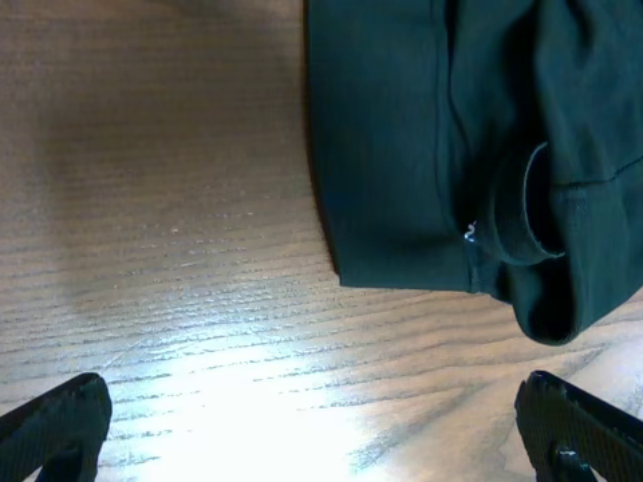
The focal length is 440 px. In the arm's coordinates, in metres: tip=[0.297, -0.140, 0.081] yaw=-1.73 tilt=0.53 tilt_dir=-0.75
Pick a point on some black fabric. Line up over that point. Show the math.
Black fabric: at (468, 208)
Where the gripper would land: (245, 316)
Error right in the image ≈ 0.100 m
Error up in the image ≈ 0.047 m
Image right, in the arm's axes = (cos(yaw), sin(yaw)) = (cos(-1.73), sin(-1.73)) = (-0.159, -0.987)
Image up, in the arm's axes = (-sin(yaw), cos(yaw)) = (0.987, -0.159)
Move = error right × image right + error up × image up = 0.100 × (-0.159, -0.987) + 0.047 × (0.987, -0.159) = (0.030, -0.106) m
New position = tip + move = (0.297, -0.140) + (0.030, -0.106) = (0.327, -0.246) m
Length of the move = √(0.030² + (-0.106)²) = 0.110 m
Lined up already (within 0.02 m)? 0.110 ≥ 0.02, so no
